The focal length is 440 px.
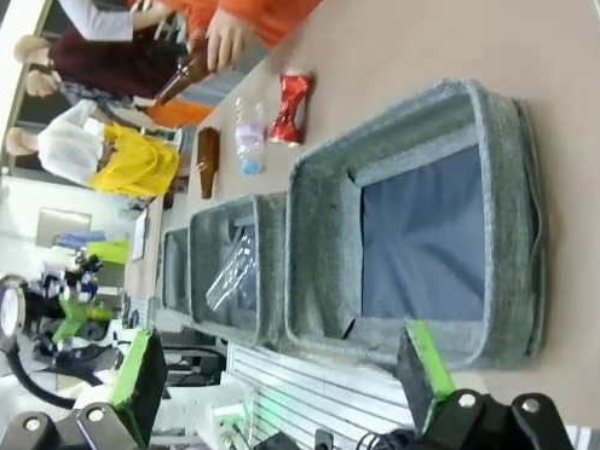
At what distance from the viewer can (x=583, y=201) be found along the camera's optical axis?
0.29 m

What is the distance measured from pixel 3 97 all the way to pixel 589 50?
6.12 metres

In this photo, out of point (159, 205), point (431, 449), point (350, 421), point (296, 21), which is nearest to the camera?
point (431, 449)

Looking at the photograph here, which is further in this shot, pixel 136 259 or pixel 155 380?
pixel 136 259

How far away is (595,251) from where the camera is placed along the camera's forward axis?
27.9 centimetres

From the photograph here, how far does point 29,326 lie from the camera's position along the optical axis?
0.48 m

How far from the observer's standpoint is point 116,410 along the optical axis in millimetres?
93

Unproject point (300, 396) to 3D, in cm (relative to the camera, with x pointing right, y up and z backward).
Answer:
(0.5, -35.6, -86.7)

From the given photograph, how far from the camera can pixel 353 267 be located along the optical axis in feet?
1.74

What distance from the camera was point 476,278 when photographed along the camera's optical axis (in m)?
0.37

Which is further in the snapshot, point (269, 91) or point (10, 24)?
point (10, 24)

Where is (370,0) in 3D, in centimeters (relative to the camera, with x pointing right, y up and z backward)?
(10.6, 32.2, -57.1)

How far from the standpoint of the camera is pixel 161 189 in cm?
274.1

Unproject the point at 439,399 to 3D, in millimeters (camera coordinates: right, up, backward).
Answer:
(36, -44, -101)

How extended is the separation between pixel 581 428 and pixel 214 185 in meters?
0.96

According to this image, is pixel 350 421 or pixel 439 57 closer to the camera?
pixel 439 57

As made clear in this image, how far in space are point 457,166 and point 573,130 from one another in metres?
0.13

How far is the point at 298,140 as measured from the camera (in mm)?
694

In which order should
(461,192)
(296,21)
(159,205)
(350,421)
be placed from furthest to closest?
(159,205) → (296,21) → (350,421) → (461,192)

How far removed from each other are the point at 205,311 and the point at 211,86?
1752mm

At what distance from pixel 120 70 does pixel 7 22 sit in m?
4.26

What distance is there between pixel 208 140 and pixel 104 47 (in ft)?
4.41

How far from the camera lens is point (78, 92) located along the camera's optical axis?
207.2 cm
